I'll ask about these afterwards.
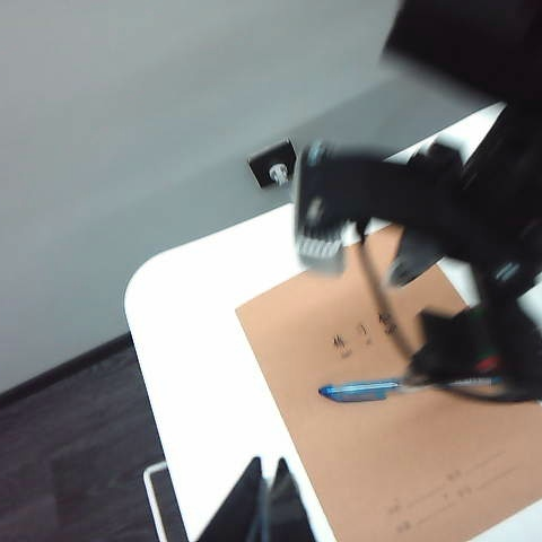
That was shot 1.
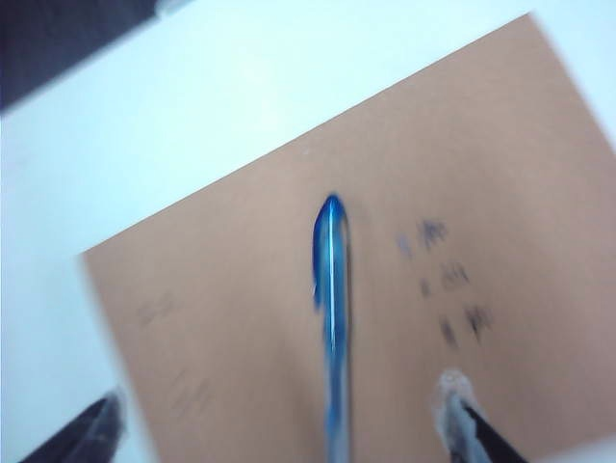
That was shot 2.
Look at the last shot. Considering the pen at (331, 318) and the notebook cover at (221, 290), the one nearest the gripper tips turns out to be the pen.
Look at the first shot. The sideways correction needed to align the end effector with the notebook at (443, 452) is 0.101 m right.
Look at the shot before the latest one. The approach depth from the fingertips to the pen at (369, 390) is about 0.248 m.
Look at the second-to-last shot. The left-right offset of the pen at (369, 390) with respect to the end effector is 0.049 m right.
